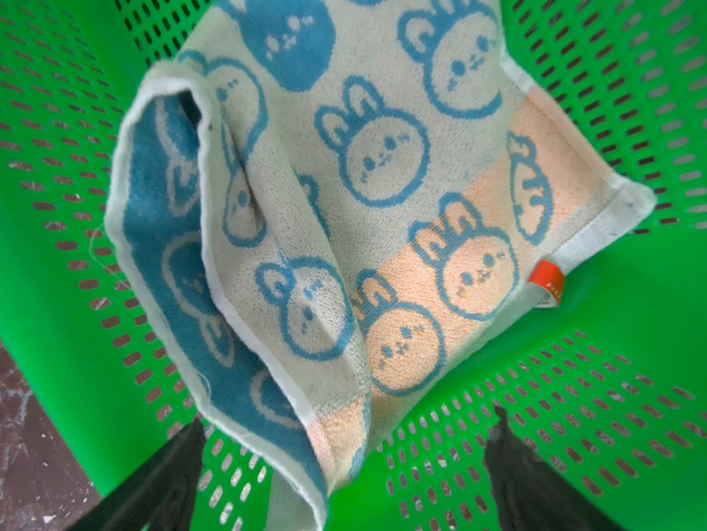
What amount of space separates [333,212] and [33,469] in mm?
255

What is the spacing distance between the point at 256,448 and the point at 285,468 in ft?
0.04

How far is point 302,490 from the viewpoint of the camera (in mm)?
115

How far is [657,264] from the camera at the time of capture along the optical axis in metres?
0.16

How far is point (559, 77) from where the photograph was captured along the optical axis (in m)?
0.16

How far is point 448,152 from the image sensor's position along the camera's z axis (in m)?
0.16

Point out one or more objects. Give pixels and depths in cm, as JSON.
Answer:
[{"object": "towel", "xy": [385, 184], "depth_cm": 16.8}]

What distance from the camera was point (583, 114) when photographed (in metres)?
0.16

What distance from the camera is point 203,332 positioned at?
127 millimetres

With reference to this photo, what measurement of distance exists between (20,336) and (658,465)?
0.22 meters

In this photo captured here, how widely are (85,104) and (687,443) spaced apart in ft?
0.93

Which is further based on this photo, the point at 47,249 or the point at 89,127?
the point at 89,127

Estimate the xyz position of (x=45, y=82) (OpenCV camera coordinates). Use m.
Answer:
(-0.130, -0.072, 0.121)

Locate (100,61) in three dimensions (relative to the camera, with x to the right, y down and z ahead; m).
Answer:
(-0.135, -0.102, 0.154)

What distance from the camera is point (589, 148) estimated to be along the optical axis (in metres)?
0.16

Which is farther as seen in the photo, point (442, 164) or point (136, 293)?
point (442, 164)

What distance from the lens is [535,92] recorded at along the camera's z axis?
0.17 metres

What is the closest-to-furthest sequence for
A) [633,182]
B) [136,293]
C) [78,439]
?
[78,439] < [136,293] < [633,182]
